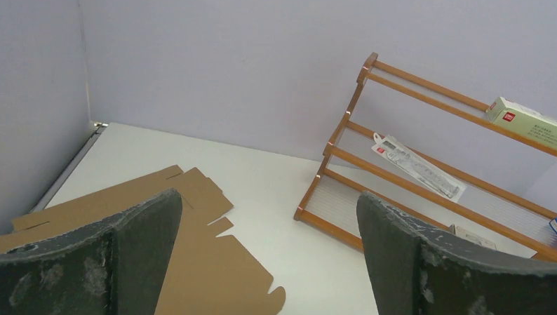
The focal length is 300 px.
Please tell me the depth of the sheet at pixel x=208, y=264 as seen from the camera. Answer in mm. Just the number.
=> 473
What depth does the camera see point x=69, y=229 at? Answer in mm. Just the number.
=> 458
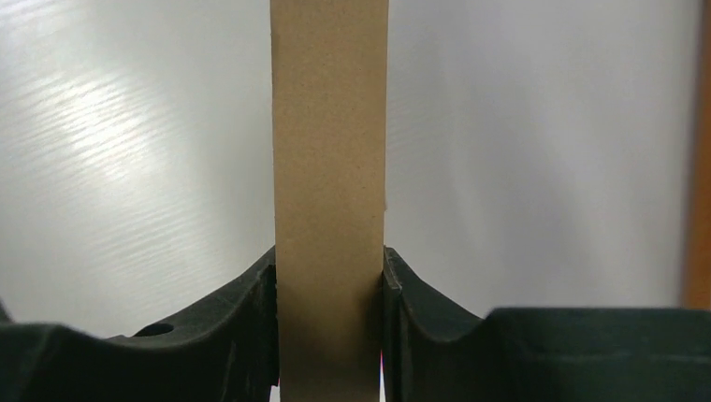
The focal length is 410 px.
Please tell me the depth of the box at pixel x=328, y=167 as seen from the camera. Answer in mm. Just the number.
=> 107
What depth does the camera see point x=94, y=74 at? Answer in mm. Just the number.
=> 240
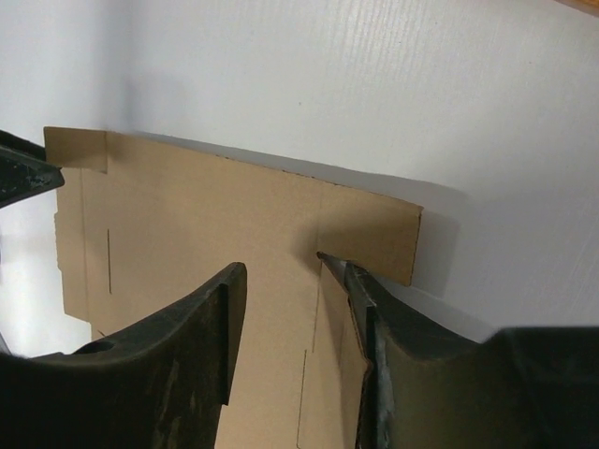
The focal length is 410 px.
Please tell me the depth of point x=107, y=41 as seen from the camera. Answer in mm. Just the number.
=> 268
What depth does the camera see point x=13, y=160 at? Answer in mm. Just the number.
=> 233
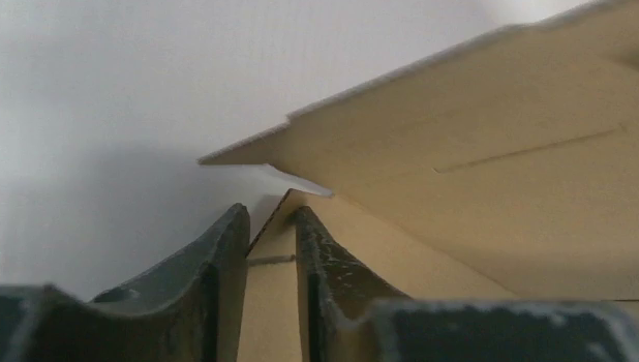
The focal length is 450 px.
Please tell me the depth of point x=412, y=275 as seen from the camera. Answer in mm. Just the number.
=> 201
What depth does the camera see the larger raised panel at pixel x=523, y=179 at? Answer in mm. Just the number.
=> 134
